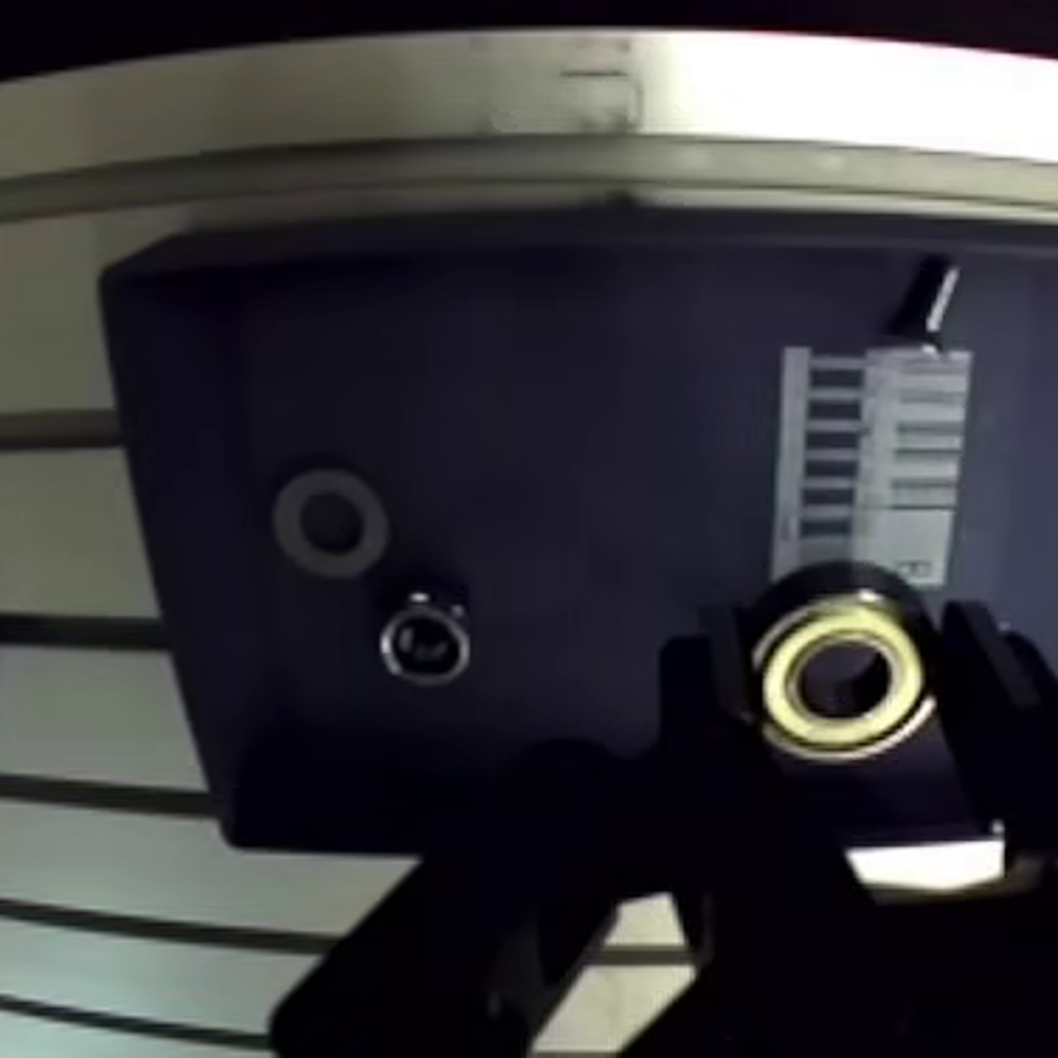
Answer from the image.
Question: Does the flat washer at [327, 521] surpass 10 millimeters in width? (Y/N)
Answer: Y.

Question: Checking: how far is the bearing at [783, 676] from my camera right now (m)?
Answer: Around 0.176 meters.

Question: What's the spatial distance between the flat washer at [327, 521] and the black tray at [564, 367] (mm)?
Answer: Roughly 56 millimeters in a straight line.

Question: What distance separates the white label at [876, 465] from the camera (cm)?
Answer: Looks like 20.4 centimeters.

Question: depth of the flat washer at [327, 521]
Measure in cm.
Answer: 20.4 centimeters from the camera.

